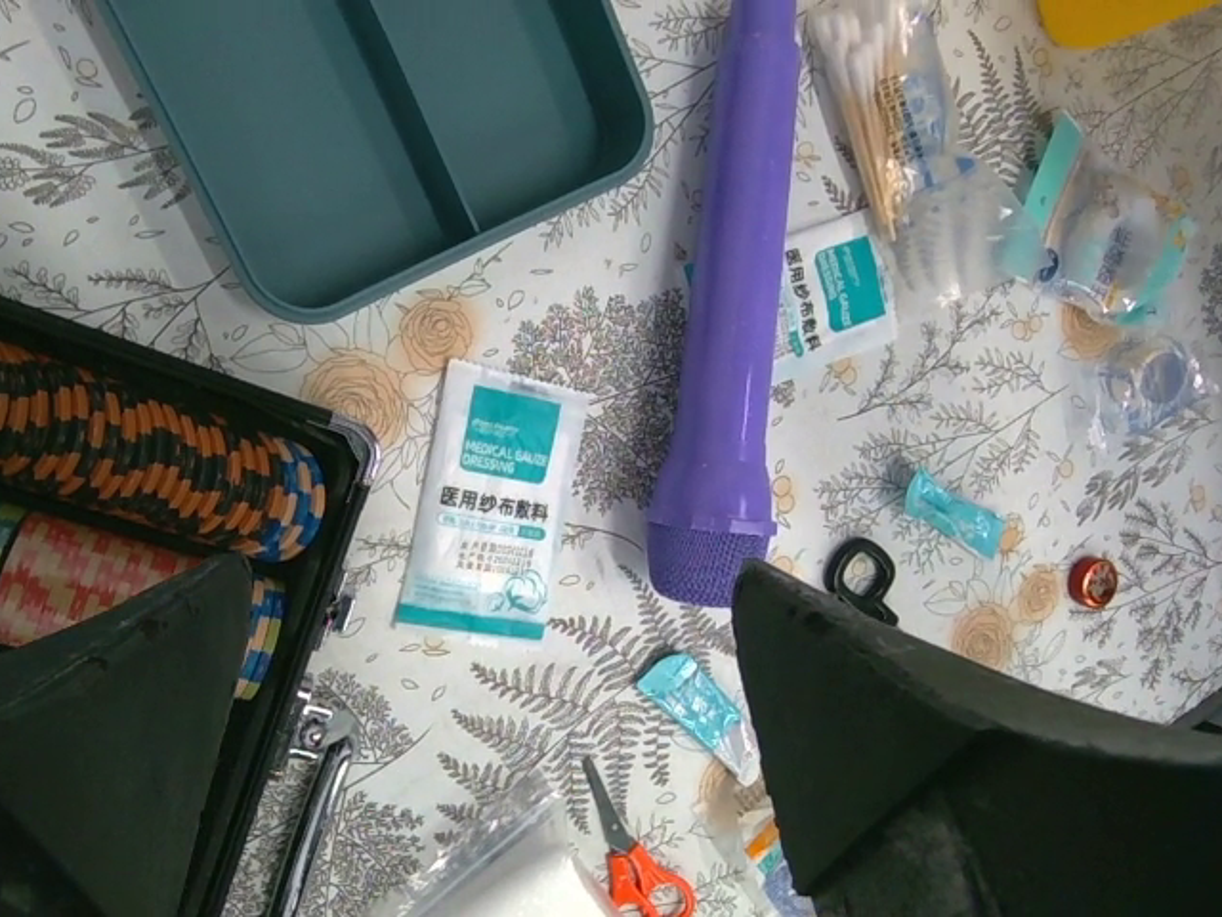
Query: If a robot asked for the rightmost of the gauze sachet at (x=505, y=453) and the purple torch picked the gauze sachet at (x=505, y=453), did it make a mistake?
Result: yes
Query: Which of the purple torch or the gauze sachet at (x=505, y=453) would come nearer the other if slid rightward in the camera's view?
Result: the gauze sachet
